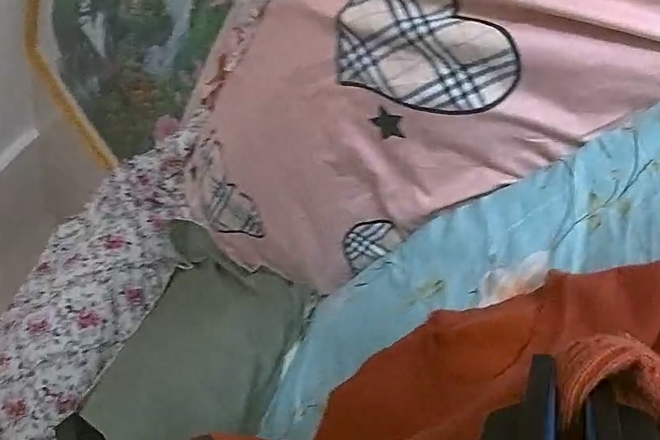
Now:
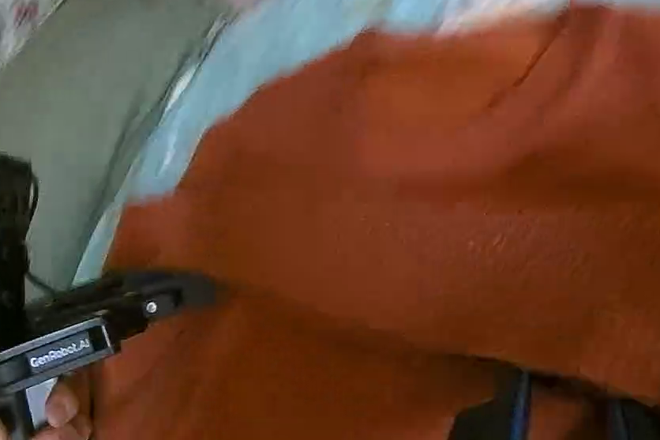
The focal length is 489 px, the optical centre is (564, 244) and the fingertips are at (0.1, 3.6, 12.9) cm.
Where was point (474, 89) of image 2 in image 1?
[506, 346]
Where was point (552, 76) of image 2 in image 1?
[544, 333]
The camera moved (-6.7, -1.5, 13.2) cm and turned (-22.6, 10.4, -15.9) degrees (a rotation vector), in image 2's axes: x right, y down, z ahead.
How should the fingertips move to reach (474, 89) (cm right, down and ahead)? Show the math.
In image 1: (506, 346)
Lens distortion: small
With the camera's turn undone = (506, 346) rotated by (22.6, -10.4, 15.9) degrees = (413, 119)
Disparity in x = 413 − 474 = -61 px
Pixels from centre = 413 − 564 = -151 px
Depth = (focal length × move right − pixels from centre × move ahead) / disparity = (489 × (-6.7) − (-151) × 13.2) / (-61) = (-3276.3 − (-1993.2)) / (-61) = -1283.1 / (-61) = 21.0 cm
Right of the camera ≈ -4.0 cm
Down from the camera ≈ -7.0 cm
Offset = (right, down, depth) − fingertips = (-4.0, -7.0, 21.0) − (0.1, 3.6, 12.9) = (-4.1, -10.6, 8.1) cm
Would the fingertips close on that exact spot? no
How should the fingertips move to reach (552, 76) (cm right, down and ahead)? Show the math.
In image 1: (544, 333)
Lens distortion: small
With the camera's turn undone = (544, 333) rotated by (22.6, -10.4, 15.9) degrees = (456, 117)
Disparity in x = 456 − 552 = -96 px
Pixels from centre = 456 − 564 = -108 px
Depth = (focal length × move right − pixels from centre × move ahead) / disparity = (489 × (-6.7) − (-108) × 13.2) / (-96) = (-3276.3 − (-1425.6)) / (-96) = -1850.7 / (-96) = 19.3 cm
Right of the camera ≈ -0.5 cm
Down from the camera ≈ -6.9 cm
Offset = (right, down, depth) − fingertips = (-0.5, -6.9, 19.3) − (0.1, 3.6, 12.9) = (-0.6, -10.5, 6.4) cm
Would the fingertips close on that exact spot? no
